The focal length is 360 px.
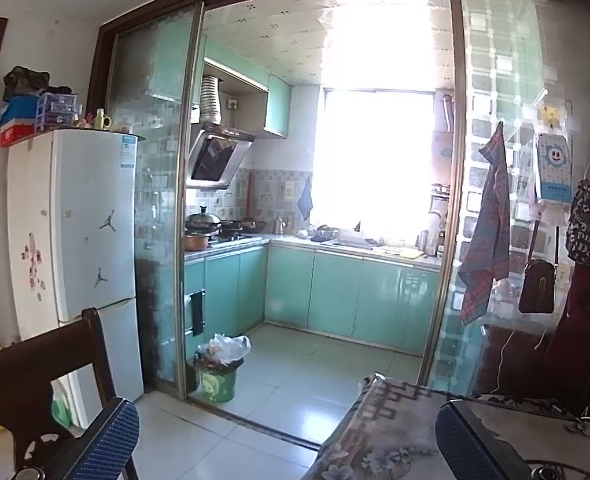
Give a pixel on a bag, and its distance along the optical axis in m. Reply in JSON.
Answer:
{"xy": [220, 370], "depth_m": 1.775}

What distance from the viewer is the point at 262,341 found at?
2.74m

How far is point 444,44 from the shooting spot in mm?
1956

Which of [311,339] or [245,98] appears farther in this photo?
[245,98]

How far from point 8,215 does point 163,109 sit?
993mm

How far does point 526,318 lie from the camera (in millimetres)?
1102

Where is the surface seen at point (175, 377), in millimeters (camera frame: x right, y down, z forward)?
(-692, 778, 1854)

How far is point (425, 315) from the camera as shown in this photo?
102.89 inches

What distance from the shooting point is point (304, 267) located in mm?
2967

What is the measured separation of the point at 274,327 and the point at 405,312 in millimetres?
1147

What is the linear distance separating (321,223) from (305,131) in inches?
36.58

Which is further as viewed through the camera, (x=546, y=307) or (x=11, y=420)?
(x=546, y=307)

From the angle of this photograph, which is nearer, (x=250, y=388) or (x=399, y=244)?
(x=250, y=388)

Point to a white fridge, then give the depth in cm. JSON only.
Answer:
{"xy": [82, 254], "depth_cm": 137.6}

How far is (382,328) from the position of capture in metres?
2.76

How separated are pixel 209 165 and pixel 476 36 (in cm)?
219.4

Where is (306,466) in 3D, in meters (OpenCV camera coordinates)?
(0.058, 1.009, 1.366)

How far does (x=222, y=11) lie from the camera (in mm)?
1830

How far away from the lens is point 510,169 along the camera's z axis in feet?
3.57

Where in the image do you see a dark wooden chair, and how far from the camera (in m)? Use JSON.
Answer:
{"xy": [18, 376], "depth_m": 0.423}
